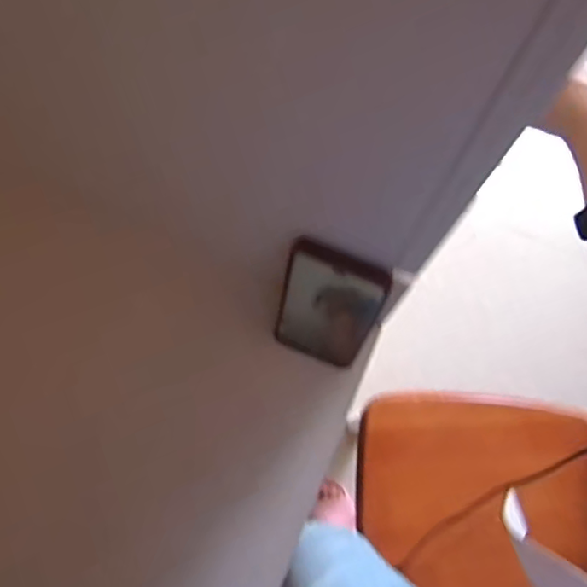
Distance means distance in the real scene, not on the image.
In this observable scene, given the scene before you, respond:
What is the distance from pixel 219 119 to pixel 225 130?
1.1cm

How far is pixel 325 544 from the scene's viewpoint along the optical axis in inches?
29.03

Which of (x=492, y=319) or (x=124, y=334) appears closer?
(x=124, y=334)

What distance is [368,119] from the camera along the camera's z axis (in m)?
0.50

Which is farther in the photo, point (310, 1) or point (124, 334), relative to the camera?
point (124, 334)

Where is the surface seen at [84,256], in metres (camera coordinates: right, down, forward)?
(-0.275, -0.049, 0.792)

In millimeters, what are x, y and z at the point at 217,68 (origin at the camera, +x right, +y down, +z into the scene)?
(-65, -192, 516)

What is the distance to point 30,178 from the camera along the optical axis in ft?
2.45

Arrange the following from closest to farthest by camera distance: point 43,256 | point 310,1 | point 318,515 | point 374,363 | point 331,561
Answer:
point 310,1, point 331,561, point 43,256, point 318,515, point 374,363

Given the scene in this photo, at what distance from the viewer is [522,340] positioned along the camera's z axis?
127.7 cm

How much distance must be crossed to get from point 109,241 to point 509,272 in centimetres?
81.9

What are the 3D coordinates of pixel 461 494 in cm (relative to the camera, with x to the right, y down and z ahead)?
(23.7, 28.5, 85.4)

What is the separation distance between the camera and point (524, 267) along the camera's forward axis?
1225mm

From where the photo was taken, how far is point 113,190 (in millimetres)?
808

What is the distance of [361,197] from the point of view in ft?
1.72

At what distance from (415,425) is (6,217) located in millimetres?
621

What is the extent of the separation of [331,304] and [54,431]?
0.43m

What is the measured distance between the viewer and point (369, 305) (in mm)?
454

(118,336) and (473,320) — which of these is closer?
(118,336)

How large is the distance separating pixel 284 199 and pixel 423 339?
901 millimetres

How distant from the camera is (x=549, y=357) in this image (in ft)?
4.12

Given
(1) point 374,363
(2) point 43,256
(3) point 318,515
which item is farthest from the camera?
(1) point 374,363

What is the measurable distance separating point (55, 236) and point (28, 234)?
0.03m
